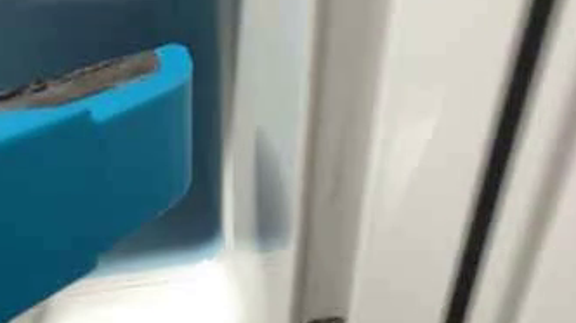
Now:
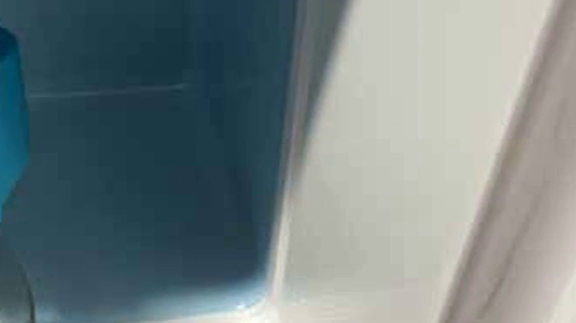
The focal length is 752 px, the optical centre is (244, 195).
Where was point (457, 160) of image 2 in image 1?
[293, 91]
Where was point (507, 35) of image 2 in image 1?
[301, 1]
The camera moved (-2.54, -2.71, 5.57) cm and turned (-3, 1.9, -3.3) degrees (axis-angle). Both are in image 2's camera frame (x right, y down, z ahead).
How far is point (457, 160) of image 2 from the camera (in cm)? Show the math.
Match in image 1: (293, 91)
Lens distortion: small
With the camera's turn undone = (293, 91) rotated by (3, -1.9, 3.3) degrees = (275, 53)
Shift in x = 275 - 457 = -182 px
Pixels from centre = 275 - 244 = 31 px
Depth = (focal length · move right - pixels from centre · move ahead) / shift = (752 · (-2.54) - 31 · 5.57) / (-182) = (-1910.08 - 172.67) / (-182) = -2082.75 / (-182) = 11.4 cm
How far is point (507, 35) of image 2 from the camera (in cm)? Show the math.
Match in image 1: (301, 1)
Lens distortion: small
With the camera's turn undone = (301, 1) rotated by (3, -1.9, 3.3) degrees = (289, -38)
Shift in x = 289 - 507 = -218 px
Pixels from centre = 289 - 244 = 45 px
Depth = (focal length · move right - pixels from centre · move ahead) / shift = (752 · (-2.54) - 45 · 5.57) / (-218) = (-1910.08 - 250.65) / (-218) = -2160.73 / (-218) = 9.9 cm
